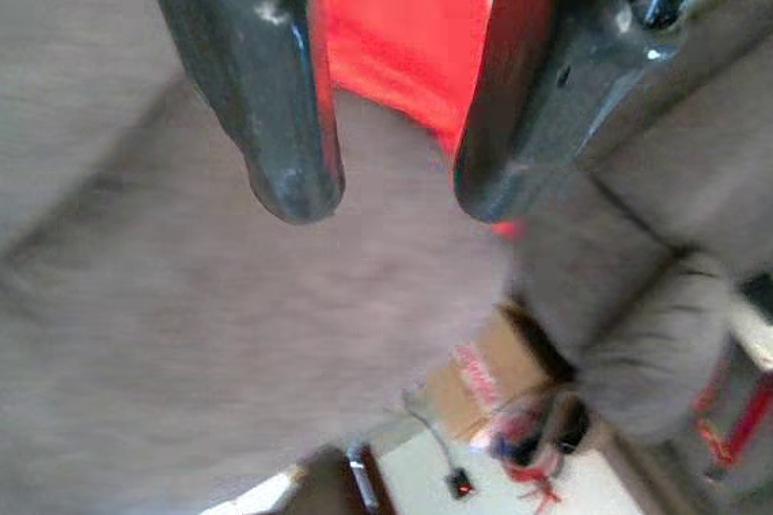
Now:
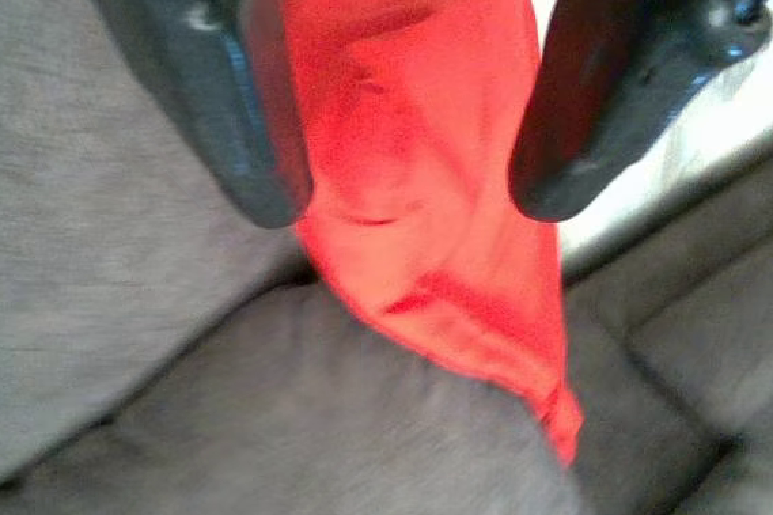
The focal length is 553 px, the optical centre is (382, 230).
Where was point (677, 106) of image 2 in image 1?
on the gripper
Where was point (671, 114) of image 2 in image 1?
on the gripper
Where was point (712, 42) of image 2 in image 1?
on the gripper
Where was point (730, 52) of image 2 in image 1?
on the gripper
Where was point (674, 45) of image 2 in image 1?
on the gripper
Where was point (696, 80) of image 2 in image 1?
on the gripper
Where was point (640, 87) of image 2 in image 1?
on the gripper
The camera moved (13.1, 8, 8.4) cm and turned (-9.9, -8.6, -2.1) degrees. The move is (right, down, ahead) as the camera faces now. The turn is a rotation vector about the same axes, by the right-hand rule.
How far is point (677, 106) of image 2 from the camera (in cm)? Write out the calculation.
Match in image 1: it moves with the camera, so can't triangulate
Depth: about 6.6 cm
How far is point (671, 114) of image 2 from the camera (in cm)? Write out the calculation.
Match in image 1: it moves with the camera, so can't triangulate
Depth: about 6.7 cm
